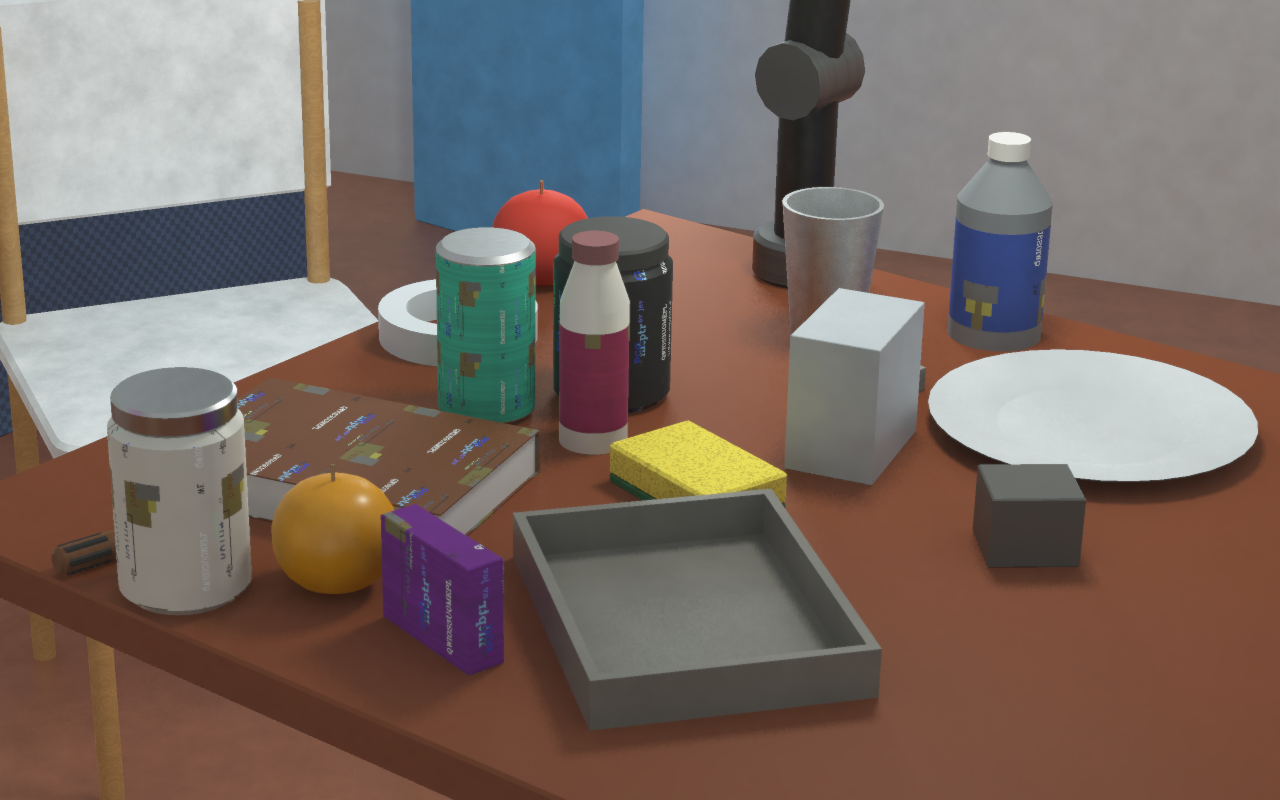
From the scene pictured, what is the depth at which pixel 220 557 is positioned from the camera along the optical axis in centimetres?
139.2

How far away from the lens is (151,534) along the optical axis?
1.38m

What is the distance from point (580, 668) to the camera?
4.278 feet

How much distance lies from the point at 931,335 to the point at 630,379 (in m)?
0.27

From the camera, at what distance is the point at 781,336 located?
5.935ft

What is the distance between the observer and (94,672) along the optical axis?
107.64 inches

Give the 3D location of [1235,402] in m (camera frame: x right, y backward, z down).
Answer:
(0.407, -1.676, 0.002)

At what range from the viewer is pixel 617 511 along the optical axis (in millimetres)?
1473

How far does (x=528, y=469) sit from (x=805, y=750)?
36.1 cm

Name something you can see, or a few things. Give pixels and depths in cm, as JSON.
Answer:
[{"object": "can", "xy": [486, 324], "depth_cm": 161.4}, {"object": "bottle", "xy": [594, 347], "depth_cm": 158.2}]

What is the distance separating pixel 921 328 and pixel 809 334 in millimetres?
99

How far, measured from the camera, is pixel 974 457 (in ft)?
5.31

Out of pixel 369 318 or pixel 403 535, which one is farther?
pixel 369 318

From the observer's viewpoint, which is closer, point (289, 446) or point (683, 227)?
point (289, 446)

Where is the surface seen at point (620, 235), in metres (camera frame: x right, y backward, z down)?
(-0.013, -1.655, -0.111)

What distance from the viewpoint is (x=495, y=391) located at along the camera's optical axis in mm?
1634

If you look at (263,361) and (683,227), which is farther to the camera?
(263,361)

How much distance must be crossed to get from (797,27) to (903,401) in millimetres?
360
